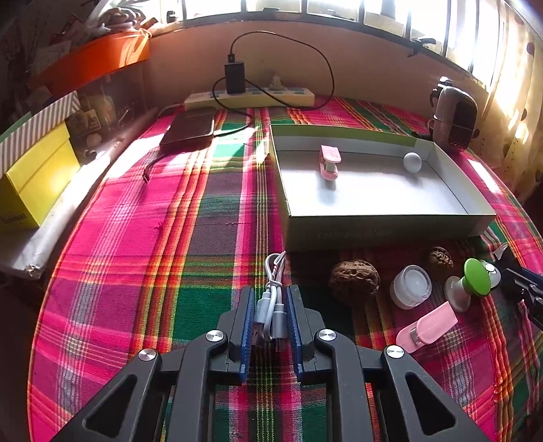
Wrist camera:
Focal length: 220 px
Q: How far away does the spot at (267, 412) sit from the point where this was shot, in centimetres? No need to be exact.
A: Approximately 8 cm.
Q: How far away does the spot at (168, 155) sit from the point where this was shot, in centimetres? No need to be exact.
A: Approximately 25 cm.
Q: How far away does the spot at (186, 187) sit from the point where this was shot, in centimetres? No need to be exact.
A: Approximately 21 cm.
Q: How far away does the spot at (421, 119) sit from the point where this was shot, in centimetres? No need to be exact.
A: Approximately 46 cm.
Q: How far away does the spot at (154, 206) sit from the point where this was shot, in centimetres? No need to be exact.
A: Approximately 19 cm.
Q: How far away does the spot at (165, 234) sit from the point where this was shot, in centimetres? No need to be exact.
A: Approximately 17 cm.
